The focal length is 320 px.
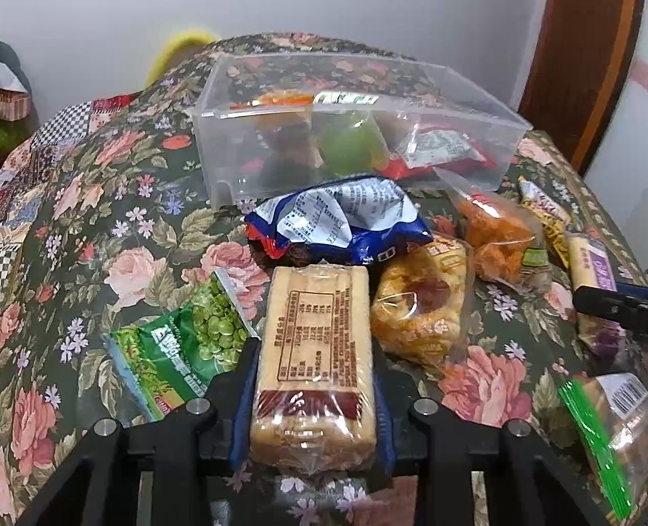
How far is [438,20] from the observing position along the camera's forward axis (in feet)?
4.246

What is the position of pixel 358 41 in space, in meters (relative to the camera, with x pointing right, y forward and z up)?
(0.188, 1.336, 1.136)

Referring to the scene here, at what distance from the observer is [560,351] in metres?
0.154

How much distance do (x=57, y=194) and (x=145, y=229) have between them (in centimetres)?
20.1

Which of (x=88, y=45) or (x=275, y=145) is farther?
(x=88, y=45)

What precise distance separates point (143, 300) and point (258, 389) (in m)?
0.115

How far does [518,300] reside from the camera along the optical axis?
0.593ft

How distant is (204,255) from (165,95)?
0.432 m

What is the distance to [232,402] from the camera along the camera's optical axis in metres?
0.082

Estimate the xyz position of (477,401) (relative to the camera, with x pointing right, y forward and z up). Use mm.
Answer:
(77, 134, -68)

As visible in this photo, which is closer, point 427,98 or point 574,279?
point 574,279

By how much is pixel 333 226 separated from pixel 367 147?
8.3 centimetres

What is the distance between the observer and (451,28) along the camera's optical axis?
1.339 metres

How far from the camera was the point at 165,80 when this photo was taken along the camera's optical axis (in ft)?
1.584

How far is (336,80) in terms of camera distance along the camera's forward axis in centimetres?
29.1

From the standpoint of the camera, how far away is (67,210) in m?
0.227

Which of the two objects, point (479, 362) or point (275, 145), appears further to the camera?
point (275, 145)

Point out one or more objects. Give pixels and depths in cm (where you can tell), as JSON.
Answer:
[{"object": "crumpled blue-and-white foil bag", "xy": [339, 226], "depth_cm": 14.9}, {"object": "red packet", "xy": [437, 149], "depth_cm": 21.2}, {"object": "clear plastic rectangular box", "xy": [230, 149]}]
